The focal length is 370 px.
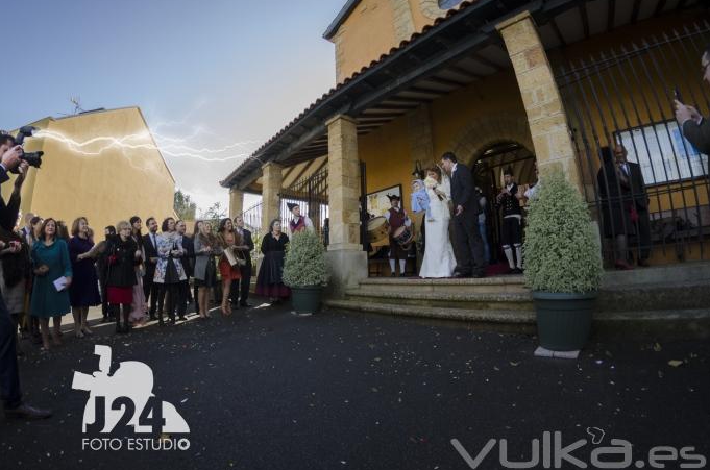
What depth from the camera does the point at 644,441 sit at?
83.1 inches

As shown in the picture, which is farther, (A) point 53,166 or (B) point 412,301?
(A) point 53,166

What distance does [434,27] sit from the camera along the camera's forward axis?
18.7 feet

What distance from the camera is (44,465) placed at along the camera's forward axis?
195 centimetres

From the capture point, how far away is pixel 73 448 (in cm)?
212

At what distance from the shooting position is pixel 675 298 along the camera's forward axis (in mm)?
3705

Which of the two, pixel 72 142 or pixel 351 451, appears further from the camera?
pixel 72 142

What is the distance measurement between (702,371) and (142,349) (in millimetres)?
5425

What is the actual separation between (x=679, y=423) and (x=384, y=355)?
2174 mm

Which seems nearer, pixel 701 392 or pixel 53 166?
pixel 701 392

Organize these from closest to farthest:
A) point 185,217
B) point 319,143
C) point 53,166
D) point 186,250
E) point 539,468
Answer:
point 539,468, point 186,250, point 319,143, point 53,166, point 185,217

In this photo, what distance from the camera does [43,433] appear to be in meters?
2.30

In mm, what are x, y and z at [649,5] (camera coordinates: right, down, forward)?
(4759, -3732, 6267)

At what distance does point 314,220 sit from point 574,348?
20.3 feet

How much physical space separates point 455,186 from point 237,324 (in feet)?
13.2

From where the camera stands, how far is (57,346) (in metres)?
4.71

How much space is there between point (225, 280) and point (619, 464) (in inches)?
248

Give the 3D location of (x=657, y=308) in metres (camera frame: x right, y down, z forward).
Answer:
(2.92, 0.72, 3.74)

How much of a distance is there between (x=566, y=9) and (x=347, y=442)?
6004 millimetres

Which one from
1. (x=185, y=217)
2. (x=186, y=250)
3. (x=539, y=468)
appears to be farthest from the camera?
(x=185, y=217)

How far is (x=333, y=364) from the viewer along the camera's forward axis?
3556mm

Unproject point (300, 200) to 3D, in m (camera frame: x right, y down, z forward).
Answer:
(-1.45, -0.91, 9.58)

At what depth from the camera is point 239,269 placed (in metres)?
7.38
